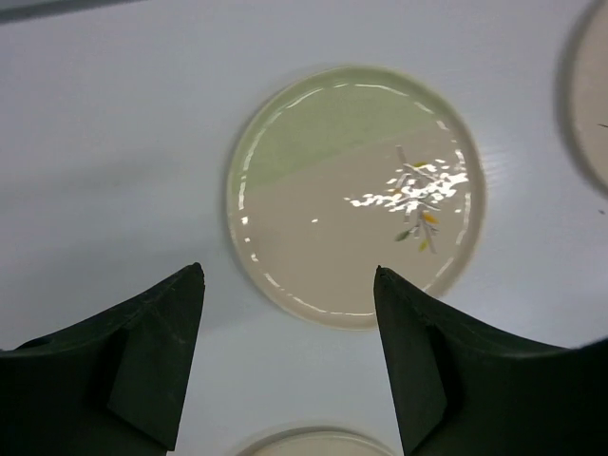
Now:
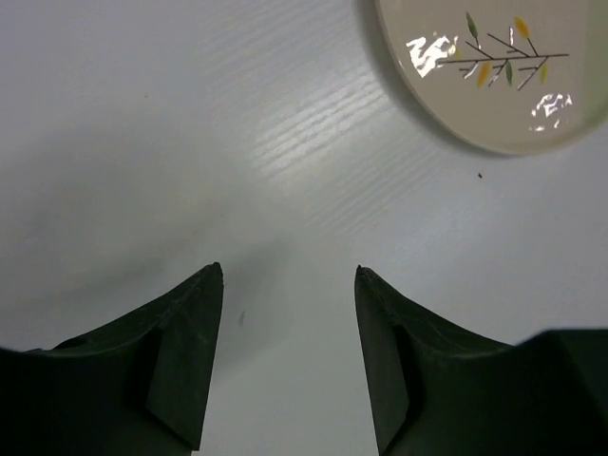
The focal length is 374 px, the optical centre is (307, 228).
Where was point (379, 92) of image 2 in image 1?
[552, 131]
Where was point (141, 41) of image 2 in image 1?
[426, 51]
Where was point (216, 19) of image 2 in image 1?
[471, 54]
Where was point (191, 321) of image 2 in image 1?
on the gripper
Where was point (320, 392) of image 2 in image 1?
hidden
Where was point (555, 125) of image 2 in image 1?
out of view
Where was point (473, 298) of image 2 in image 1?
[570, 304]
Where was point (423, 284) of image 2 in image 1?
[537, 275]
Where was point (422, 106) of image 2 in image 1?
[576, 151]
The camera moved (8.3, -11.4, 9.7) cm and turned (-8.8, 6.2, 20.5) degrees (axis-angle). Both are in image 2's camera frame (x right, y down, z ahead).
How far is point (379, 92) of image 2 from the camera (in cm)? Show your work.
Match in image 1: (552, 131)
Lens distortion: small
With the camera's turn undone = (552, 131) rotated by (8.8, -6.2, -20.5) degrees = (454, 0)
Parallax in y = 0 - 92 = -92 px
Pixels from centre = 0 - 228 = -228 px
Depth = (focal length * move down - pixels from centre * move ahead) / parallax = (374 * (-11.4) - (-228) * 9.7) / (-92) = (-4263.6 - (-2211.6)) / (-92) = -2052 / (-92) = 22.3 cm
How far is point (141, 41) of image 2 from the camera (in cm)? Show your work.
Match in image 1: (426, 51)
Lens distortion: small
With the camera's turn undone = (426, 51) rotated by (8.8, -6.2, -20.5) degrees = (308, -47)
Parallax in x = 308 - 141 = 167 px
Pixels from centre = 308 - 307 = 1 px
Depth = (focal length * move right - pixels from centre * move ahead) / parallax = (374 * 8.3 - 1 * 9.7) / 167 = (3104.2 - 9.7) / 167 = 3094.5 / 167 = 18.5 cm
